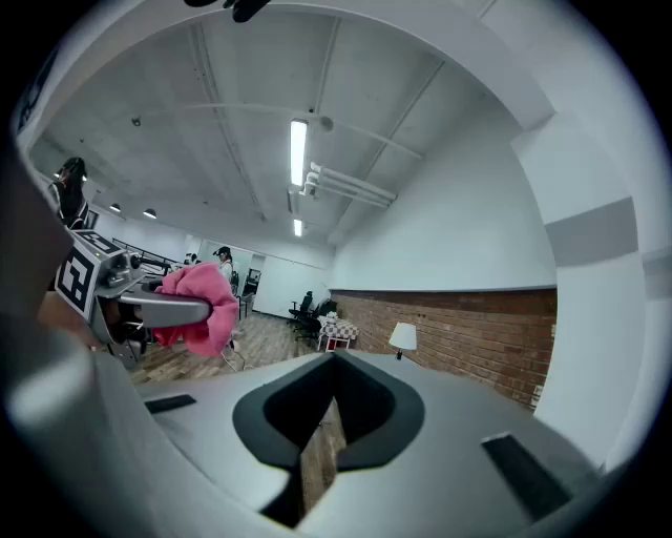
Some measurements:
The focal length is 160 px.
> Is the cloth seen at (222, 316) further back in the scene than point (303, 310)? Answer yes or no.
No
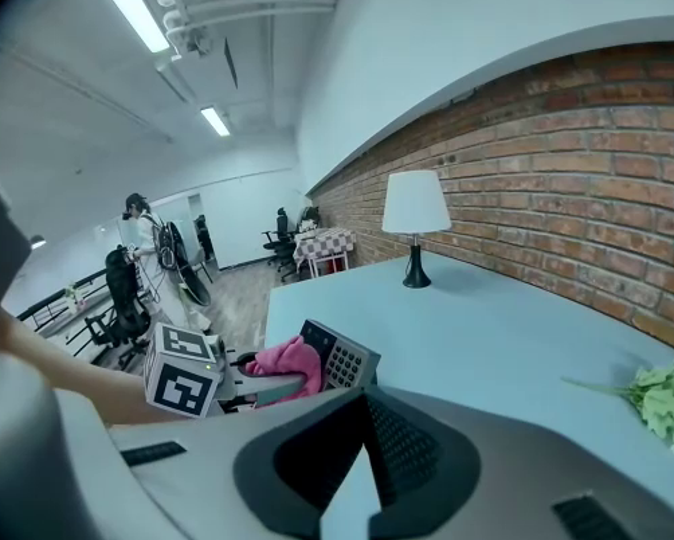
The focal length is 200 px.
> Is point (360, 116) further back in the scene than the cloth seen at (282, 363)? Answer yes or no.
Yes
